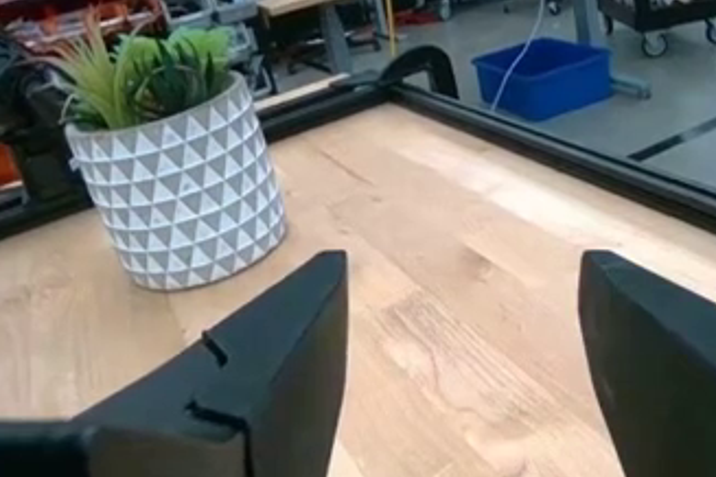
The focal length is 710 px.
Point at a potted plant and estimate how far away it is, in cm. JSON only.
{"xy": [167, 145], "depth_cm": 45.8}
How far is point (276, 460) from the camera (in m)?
0.067
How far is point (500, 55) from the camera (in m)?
3.087
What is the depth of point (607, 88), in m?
2.881
